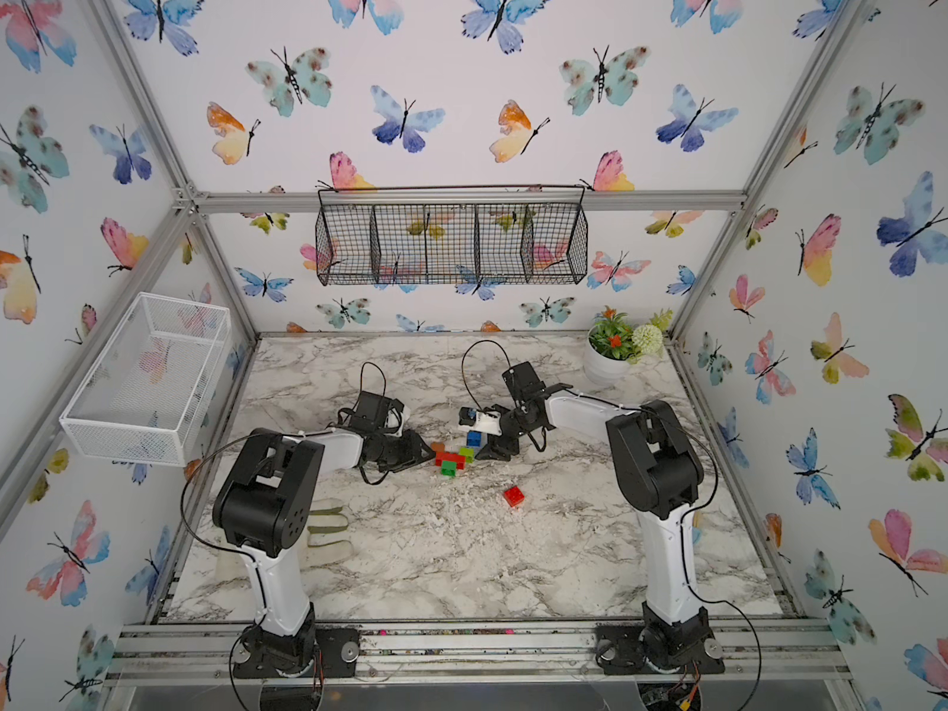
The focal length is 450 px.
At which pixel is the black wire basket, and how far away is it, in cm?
(384, 235), 100.2 cm
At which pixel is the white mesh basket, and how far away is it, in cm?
(154, 379), 88.0 cm
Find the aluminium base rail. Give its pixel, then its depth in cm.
(144, 655), 76.1 cm
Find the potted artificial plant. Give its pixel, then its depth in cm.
(614, 342), 100.3 cm
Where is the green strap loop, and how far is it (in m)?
(323, 528), 0.890 m
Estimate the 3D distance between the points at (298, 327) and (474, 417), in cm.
64.6
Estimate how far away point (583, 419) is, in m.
0.685
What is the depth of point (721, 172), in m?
0.935
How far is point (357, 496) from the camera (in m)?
0.936
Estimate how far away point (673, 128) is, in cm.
86.7
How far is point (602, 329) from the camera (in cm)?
102.5
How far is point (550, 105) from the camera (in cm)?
83.7
